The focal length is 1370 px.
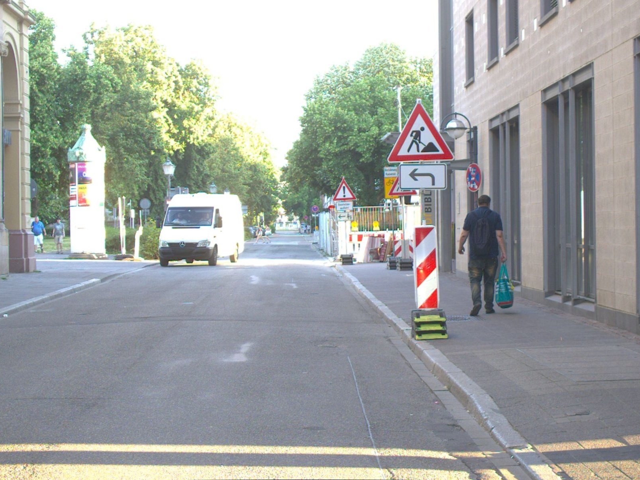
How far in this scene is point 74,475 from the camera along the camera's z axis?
27.1 ft

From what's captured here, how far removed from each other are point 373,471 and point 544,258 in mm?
14688

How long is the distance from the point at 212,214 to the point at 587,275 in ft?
95.5

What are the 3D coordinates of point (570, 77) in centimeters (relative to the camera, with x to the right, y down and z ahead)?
(373, -241, 2042)

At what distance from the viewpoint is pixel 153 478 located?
8.26 m

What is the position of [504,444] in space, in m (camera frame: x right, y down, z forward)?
(1.31, 1.45, 9.82)

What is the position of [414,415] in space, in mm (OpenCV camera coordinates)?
(769, 1417, 11158)

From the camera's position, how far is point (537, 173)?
23.5 m

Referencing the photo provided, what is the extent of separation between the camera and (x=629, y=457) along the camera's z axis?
347 inches

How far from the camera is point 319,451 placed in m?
9.17

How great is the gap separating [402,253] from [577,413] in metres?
37.4

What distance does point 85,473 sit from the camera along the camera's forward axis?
8.26 m

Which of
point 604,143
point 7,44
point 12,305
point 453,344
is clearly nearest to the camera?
point 453,344

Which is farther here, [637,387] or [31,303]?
[31,303]

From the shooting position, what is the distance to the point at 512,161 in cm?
2629

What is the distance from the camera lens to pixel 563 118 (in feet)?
71.5

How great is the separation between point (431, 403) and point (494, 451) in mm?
2570

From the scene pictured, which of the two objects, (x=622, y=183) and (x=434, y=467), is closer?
(x=434, y=467)

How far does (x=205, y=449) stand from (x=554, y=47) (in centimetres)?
1400

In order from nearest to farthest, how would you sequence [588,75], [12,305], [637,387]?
[637,387] < [588,75] < [12,305]

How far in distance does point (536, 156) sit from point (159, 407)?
13809 millimetres

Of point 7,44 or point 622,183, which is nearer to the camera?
point 622,183

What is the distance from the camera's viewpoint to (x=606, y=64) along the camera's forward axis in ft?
59.2
